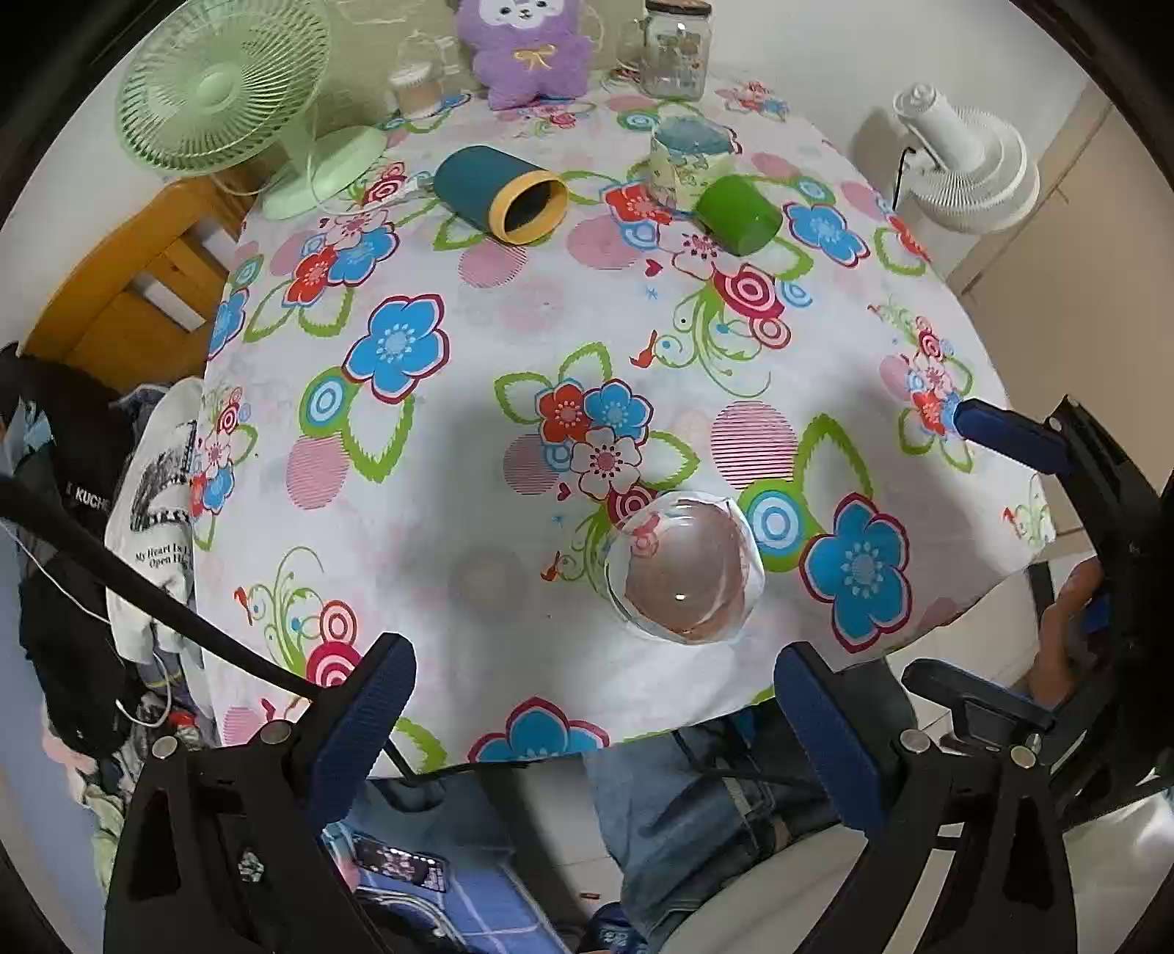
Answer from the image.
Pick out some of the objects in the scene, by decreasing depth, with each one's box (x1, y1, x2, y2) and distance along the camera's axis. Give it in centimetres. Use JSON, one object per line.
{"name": "smartphone", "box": [351, 834, 447, 892], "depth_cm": 48.3}
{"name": "teal and yellow cup", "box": [432, 145, 569, 245], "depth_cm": 30.1}
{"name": "green cup", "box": [695, 175, 783, 257], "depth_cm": 26.0}

